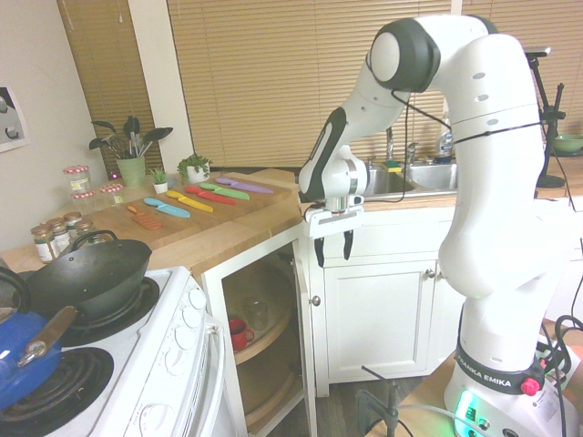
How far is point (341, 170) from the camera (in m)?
0.874
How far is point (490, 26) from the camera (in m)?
0.560
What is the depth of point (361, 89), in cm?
69.3
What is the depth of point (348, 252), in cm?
109.5
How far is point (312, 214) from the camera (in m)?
0.984
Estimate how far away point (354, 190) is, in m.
0.899
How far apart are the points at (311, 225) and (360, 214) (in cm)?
17.4
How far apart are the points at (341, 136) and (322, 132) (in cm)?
5.4
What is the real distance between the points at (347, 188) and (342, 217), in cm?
16.9
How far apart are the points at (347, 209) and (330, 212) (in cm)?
6.0
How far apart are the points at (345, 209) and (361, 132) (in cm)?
33.0
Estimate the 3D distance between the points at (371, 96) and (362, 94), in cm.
2.1
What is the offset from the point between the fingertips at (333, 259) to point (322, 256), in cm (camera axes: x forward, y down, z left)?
-4.3, -1.5, 3.9
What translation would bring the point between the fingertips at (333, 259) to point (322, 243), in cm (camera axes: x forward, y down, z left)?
-5.5, -5.3, 4.0
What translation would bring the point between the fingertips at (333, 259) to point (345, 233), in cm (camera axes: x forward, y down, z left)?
-0.6, -8.0, -3.5
